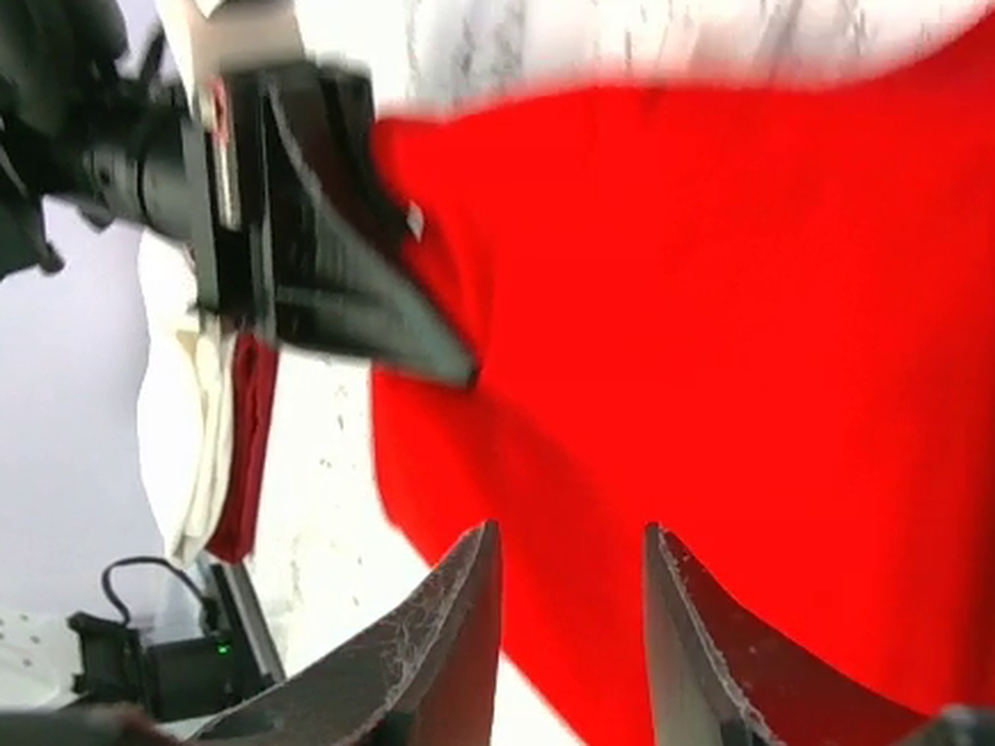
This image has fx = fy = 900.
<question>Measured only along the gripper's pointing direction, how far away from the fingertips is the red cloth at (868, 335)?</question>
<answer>I'd say 0.062 m.</answer>
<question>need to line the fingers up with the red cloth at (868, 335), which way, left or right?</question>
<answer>For the red cloth at (868, 335), it's right.</answer>
